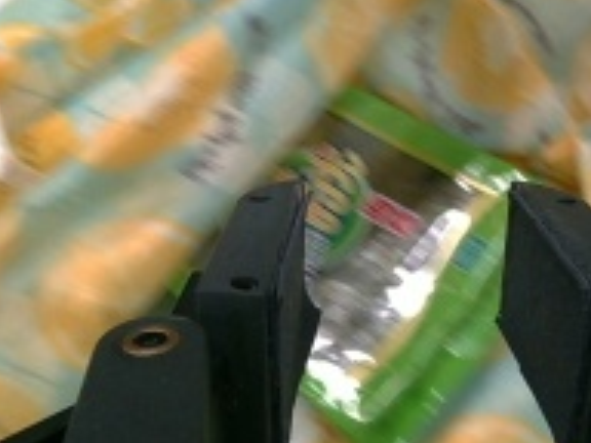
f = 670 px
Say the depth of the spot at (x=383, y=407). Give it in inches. Looks like 7.4 in.
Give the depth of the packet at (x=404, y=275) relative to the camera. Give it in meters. I'd say 0.209 m.
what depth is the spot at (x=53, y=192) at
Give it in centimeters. I'd estimate 21.1 cm.
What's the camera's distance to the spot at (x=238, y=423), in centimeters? I'd say 8.4 cm.
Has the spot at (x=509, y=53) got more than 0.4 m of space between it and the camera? no
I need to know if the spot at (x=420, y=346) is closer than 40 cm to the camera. yes
